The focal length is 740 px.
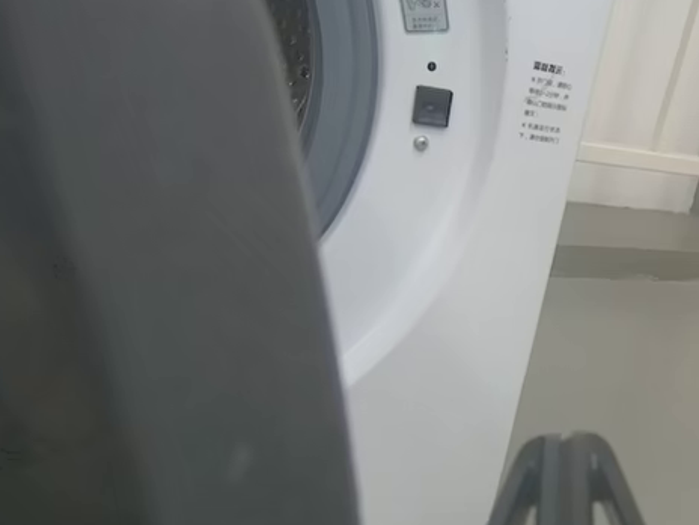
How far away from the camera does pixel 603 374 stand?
1.068m

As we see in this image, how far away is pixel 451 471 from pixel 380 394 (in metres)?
0.101

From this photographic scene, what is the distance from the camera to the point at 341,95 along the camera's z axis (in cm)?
42.8

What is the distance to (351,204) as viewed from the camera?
459 millimetres

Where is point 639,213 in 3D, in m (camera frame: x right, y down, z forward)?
(0.592, -0.109, 1.518)

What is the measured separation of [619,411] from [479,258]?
2.034ft

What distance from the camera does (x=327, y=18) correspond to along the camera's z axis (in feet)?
1.341

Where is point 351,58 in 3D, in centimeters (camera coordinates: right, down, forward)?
(0.2, -10.6, 41.8)

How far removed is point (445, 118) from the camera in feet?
1.450

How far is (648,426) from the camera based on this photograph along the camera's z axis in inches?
37.63

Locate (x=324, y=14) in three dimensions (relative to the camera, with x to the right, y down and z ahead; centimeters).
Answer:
(-1.1, -12.4, 40.8)

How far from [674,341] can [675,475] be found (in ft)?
1.198

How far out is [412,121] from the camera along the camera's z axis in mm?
440

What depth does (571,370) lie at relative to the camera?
3.533ft

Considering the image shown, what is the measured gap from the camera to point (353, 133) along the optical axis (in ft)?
1.433

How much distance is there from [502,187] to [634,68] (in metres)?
1.030
